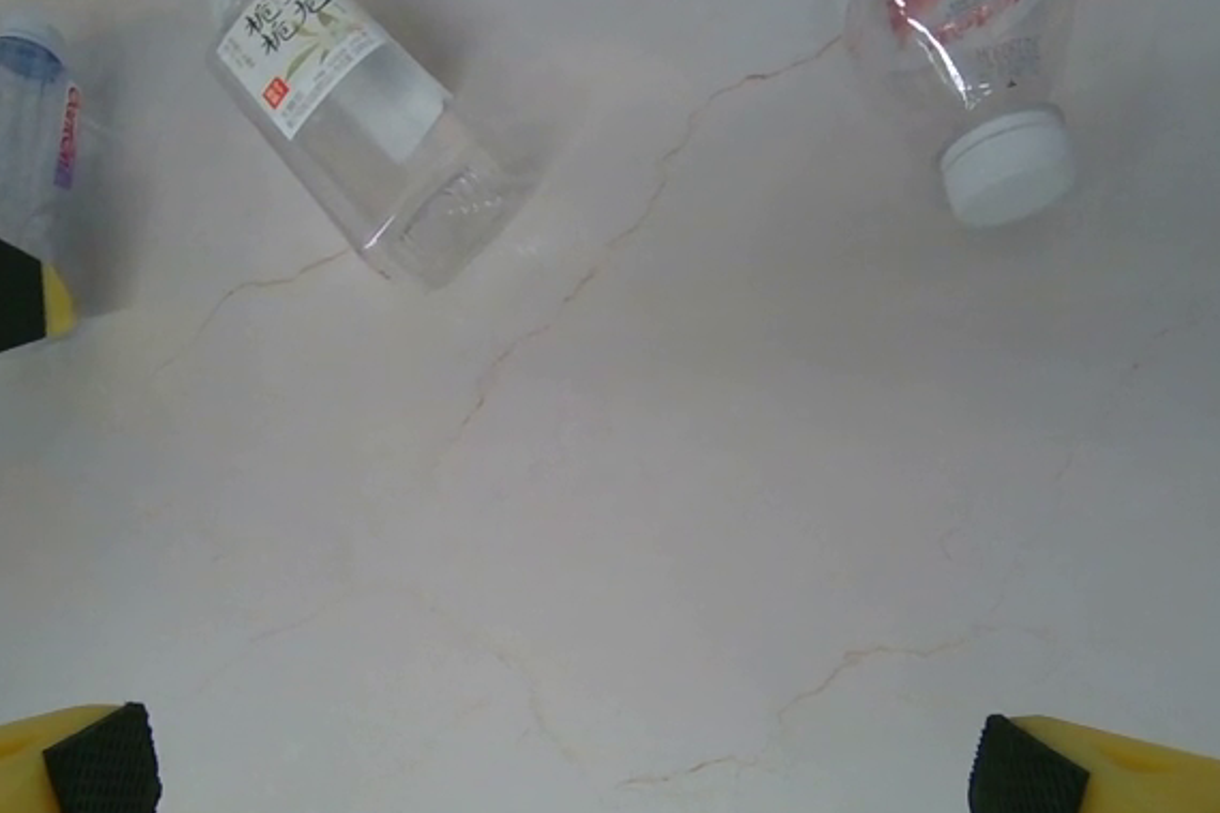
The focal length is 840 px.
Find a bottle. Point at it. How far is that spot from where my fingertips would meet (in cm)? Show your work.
Where the fingertips would meet: at (564, 752), depth ≈ 9.4 cm
Bottle: at (358, 120), depth ≈ 32.8 cm
Ahead = object depth - fingertip depth = 32.8 - 9.4 = 23.4 cm
Right of the fingertips ≈ -7.7 cm
Down from the fingertips ≈ -16.3 cm
Total distance = sqrt(ahead^2 + right^2 + down^2) = sqrt(23.4^2 + (-7.7)^2 + (-16.3)^2) = 29.5 cm
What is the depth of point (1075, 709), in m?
0.228
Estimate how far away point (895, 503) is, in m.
0.259
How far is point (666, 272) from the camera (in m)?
0.309
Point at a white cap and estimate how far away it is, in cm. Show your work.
Pixel: (1011, 167)
Edge pixels: (993, 121), (1025, 216)
Span in pixels = sqrt((1025 - 993)^2 + (216 - 121)^2) = 100 px
Real span ≈ 2.8 cm
Distance from the camera = focal length * real span / span in pixels = 840 * 2.8 / 100 = 23.5 cm
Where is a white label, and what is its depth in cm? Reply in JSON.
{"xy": [292, 45], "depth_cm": 34.9}
